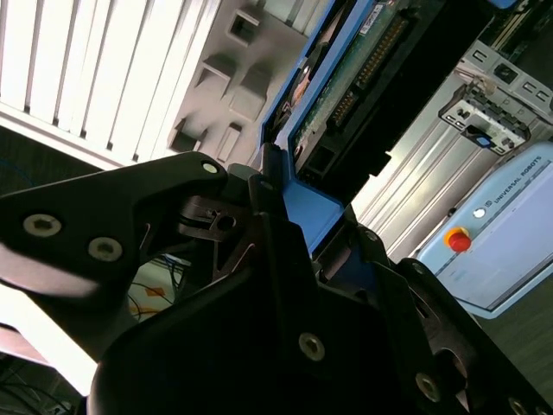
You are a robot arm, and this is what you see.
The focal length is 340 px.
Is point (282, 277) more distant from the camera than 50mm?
Yes
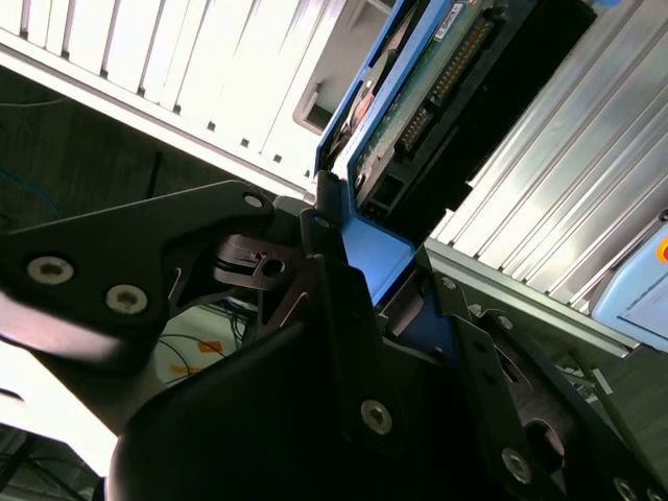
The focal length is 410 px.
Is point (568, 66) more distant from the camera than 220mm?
Yes
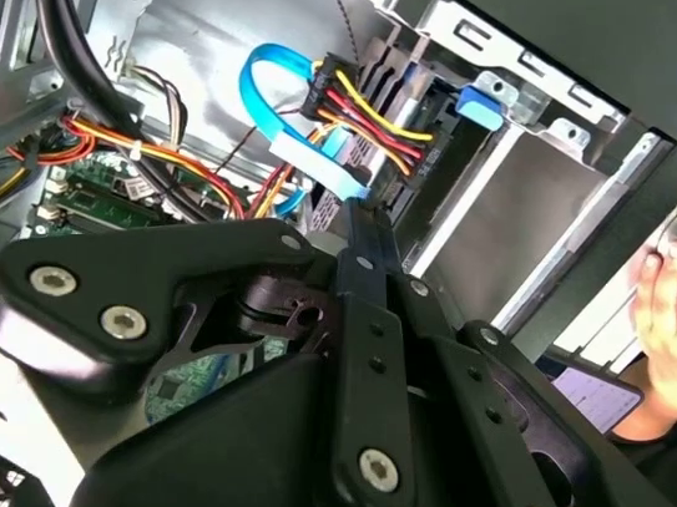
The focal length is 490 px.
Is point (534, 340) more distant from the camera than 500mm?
No
